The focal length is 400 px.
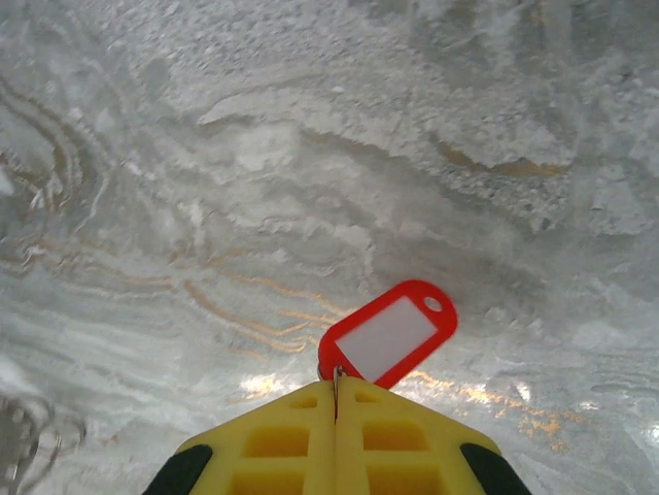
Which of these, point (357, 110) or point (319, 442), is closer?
point (319, 442)

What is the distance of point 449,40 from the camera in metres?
0.12

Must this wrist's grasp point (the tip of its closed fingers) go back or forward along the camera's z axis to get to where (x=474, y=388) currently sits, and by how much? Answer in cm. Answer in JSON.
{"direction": "forward", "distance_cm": 3.7}

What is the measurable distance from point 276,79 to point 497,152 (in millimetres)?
74

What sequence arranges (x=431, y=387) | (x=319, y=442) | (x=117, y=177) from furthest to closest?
(x=117, y=177) → (x=431, y=387) → (x=319, y=442)

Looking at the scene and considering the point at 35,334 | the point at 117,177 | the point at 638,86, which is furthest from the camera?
the point at 35,334

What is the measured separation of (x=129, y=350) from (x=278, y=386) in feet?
0.23

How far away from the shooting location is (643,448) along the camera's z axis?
0.388ft

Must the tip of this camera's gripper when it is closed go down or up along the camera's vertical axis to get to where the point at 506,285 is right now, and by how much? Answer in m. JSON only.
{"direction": "up", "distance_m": 0.024}

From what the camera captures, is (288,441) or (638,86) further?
(638,86)

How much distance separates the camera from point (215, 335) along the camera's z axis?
155mm

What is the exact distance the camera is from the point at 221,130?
0.462 ft

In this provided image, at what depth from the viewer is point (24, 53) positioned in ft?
0.53

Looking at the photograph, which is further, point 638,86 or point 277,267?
point 277,267

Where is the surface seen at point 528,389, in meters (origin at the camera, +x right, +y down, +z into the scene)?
(0.062, 0.044, 0.125)

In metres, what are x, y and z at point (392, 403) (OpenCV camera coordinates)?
(0.012, 0.030, 0.077)

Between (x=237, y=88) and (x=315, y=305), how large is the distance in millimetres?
79

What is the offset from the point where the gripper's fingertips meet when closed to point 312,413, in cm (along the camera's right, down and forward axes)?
(-0.4, -0.5, -1.9)

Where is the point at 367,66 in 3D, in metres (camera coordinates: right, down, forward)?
(0.011, -0.056, 0.123)

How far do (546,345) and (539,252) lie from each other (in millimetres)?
29

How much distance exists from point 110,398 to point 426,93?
0.586 feet

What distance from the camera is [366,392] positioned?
0.08 m

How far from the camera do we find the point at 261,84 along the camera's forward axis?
5.27 inches

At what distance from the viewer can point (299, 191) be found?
5.36 inches

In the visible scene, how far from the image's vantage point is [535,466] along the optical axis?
0.420 feet

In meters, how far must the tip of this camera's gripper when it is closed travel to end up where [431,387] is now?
0.05

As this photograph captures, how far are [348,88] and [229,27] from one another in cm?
4.7
